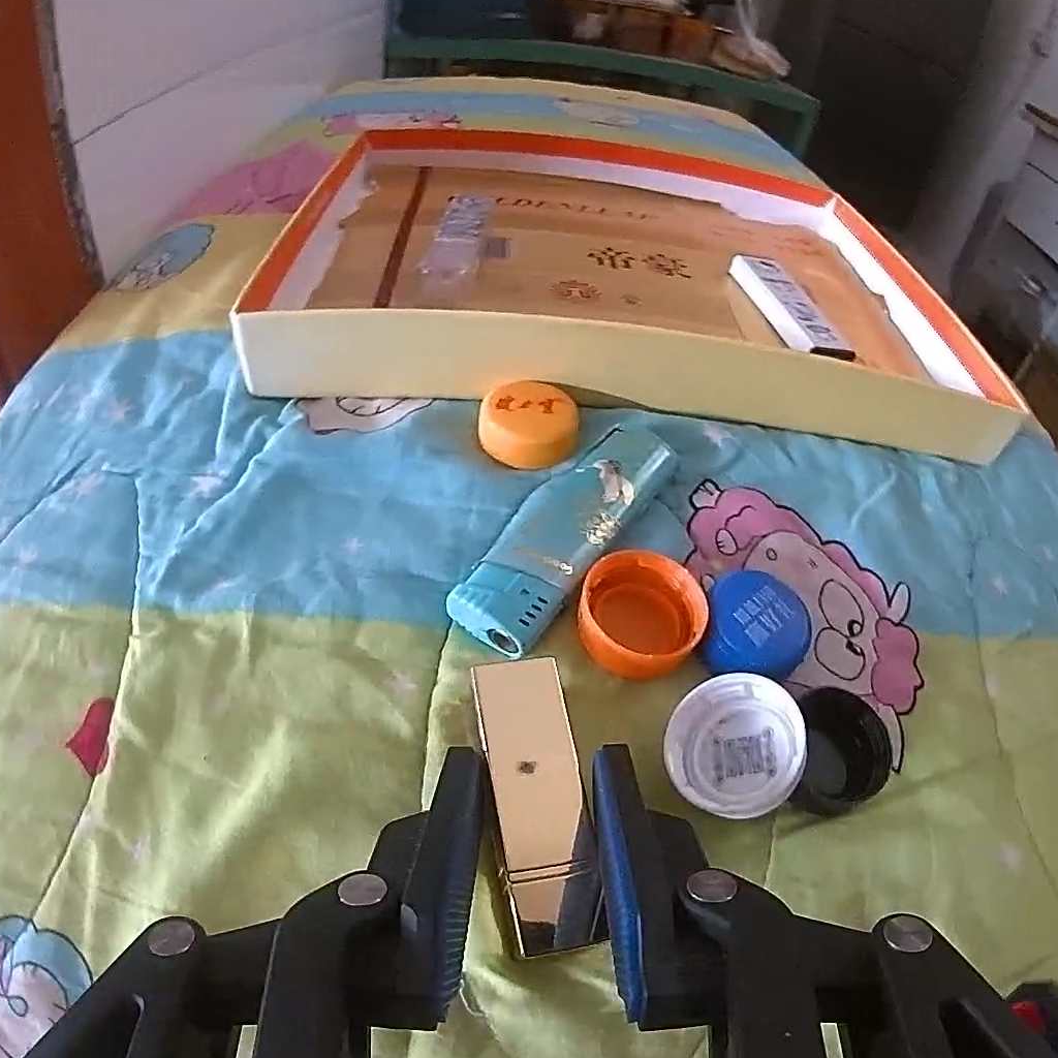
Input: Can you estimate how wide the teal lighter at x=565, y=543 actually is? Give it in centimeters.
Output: 2.5 centimeters
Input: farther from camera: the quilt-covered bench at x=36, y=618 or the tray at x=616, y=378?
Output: the tray
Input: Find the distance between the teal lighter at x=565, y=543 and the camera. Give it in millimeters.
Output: 158 millimeters
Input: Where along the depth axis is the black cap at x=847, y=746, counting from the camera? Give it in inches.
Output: 5.3 inches
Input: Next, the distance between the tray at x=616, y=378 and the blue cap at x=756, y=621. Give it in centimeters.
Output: 9.2 centimeters
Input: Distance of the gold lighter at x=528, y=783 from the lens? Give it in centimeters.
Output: 11.2 centimeters
